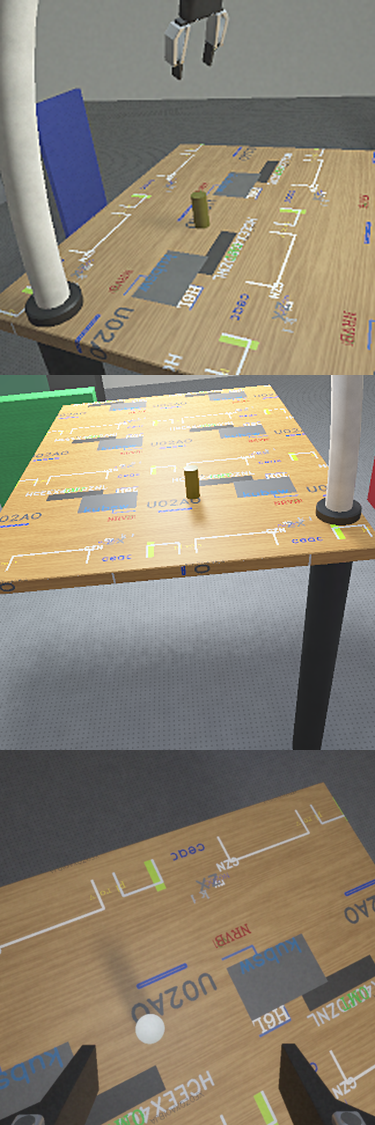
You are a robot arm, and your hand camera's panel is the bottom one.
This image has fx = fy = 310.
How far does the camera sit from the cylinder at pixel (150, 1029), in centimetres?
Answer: 34.5
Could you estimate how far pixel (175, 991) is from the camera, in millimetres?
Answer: 430
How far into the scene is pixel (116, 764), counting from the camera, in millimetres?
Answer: 1563
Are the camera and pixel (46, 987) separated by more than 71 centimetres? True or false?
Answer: False
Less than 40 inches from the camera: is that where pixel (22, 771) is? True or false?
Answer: False
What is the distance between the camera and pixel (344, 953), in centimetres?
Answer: 47.8
